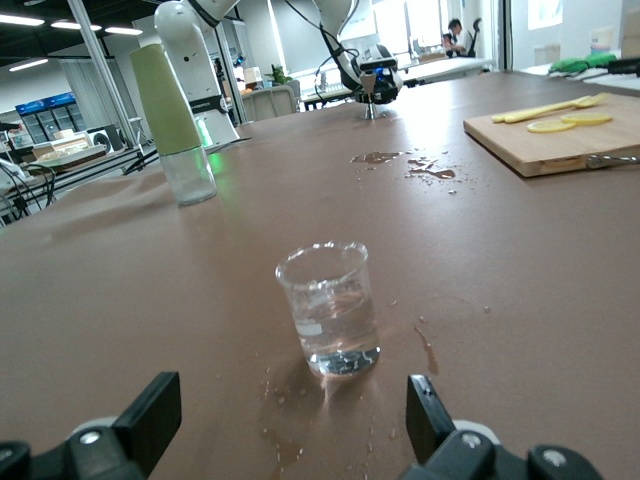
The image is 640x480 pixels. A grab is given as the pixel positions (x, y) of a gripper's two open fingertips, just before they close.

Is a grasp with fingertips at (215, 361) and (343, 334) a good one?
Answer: No

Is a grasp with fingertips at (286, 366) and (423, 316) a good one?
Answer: No

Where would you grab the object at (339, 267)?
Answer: [[270, 322], [393, 294]]

